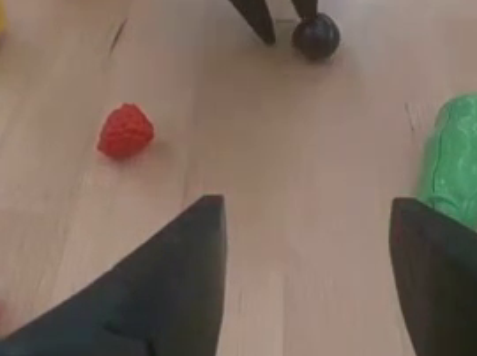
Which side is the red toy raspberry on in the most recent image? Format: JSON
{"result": "left"}
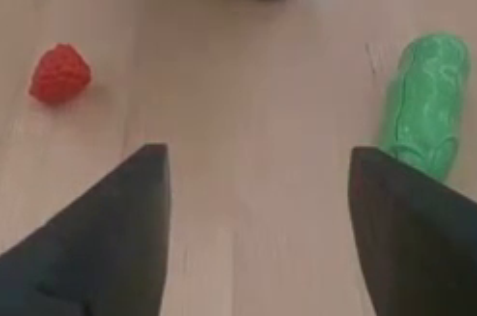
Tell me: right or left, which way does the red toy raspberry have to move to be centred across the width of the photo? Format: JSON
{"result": "right"}
